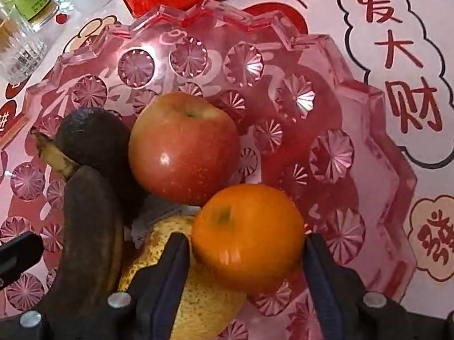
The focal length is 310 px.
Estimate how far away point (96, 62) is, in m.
0.210
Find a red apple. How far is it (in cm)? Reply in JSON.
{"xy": [183, 147], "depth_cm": 16.1}
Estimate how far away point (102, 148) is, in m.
0.169
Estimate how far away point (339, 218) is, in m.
0.146
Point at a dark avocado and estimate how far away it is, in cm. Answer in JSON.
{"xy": [90, 135], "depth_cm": 17.0}
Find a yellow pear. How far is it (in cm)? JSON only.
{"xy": [193, 312], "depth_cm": 12.2}
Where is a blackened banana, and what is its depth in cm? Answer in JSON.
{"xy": [90, 241], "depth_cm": 13.5}
